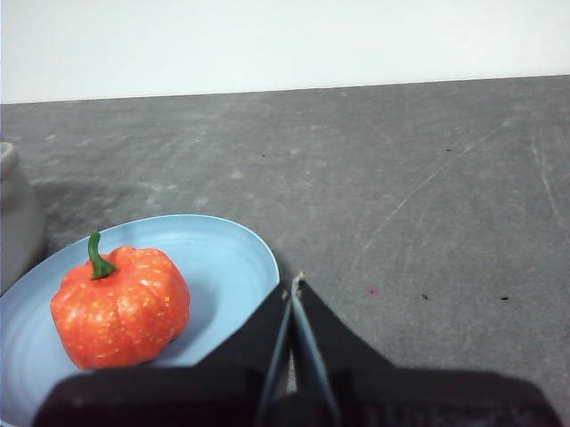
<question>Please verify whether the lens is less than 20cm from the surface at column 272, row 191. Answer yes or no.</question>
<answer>no</answer>
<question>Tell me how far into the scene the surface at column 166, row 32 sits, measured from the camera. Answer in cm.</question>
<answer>72.2</answer>
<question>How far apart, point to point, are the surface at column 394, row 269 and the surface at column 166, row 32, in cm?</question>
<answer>62.8</answer>
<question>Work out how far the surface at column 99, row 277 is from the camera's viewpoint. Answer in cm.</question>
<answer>24.9</answer>
